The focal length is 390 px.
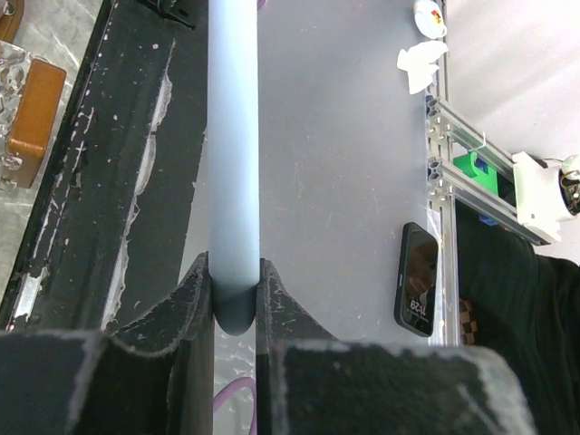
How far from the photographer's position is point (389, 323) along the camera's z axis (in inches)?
20.32

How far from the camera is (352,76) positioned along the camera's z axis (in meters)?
0.574

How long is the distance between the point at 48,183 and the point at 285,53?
32.6 centimetres

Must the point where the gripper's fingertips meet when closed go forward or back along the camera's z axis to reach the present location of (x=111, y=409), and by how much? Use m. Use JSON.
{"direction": "back", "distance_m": 0.108}

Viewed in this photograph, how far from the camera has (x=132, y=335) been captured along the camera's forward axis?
73 millimetres

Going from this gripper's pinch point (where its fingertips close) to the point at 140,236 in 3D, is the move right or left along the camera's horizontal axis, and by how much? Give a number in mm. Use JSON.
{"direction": "left", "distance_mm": 109}

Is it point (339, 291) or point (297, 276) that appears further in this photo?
point (339, 291)

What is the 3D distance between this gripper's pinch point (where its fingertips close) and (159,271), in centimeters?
20.8

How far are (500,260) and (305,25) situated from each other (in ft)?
1.903

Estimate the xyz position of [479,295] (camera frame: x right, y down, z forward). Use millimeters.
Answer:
(362, 150, 779)

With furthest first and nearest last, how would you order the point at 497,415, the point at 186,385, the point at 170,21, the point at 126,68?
the point at 170,21
the point at 126,68
the point at 186,385
the point at 497,415

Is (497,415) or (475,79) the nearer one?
(497,415)

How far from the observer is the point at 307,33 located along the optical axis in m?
0.529

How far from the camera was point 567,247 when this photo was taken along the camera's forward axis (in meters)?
1.067

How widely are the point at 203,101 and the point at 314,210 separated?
176mm

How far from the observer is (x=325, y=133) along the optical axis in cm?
51.0

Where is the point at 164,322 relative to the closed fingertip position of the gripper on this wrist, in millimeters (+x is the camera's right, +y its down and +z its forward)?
(-8, 4, -66)

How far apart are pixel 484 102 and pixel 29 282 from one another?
4.290 feet

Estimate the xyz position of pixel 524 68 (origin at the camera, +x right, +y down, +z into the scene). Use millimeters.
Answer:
(621, -397, 1091)

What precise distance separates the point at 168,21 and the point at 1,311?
308 millimetres

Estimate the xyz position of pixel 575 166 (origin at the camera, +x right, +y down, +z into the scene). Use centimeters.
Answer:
(51.4, -9.2, 74.5)

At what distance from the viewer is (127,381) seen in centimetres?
4.3

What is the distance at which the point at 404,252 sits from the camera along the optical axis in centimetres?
55.6

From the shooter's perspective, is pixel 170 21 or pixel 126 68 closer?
pixel 126 68

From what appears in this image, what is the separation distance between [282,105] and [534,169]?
582 millimetres

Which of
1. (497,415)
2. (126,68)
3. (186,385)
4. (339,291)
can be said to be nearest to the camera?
(497,415)

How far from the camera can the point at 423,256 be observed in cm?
57.9
